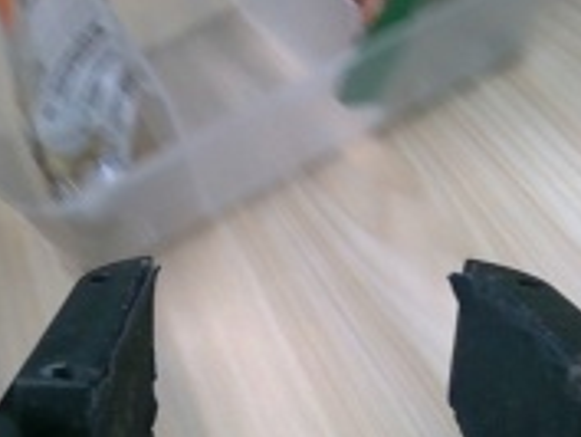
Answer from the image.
Query: When you look at this picture and think about how far things are from the camera, which would you say is nearer, the spot at pixel [375, 244] or the spot at pixel [464, 395]?
Result: the spot at pixel [464, 395]
Query: I'd like to know the distance between the orange-and-white pouch at [57, 47] and the spot at pixel [155, 54]. Roughly is fine.
Result: 11 centimetres
Query: Given 60 centimetres, is the orange-and-white pouch at [57, 47] nearer the camera than that? Return a boolean.
Result: true
Query: please estimate depth for the spot at pixel [260, 323]
Roughly is fine.
Result: 25 centimetres
Query: What's the z-distance of the spot at pixel [155, 54] from the camera? Roughly is fine.
Result: 36 centimetres
Query: For my depth test, please say which of the spot at pixel [415, 70] and the spot at pixel [287, 389] is the farther object.
Result: the spot at pixel [415, 70]
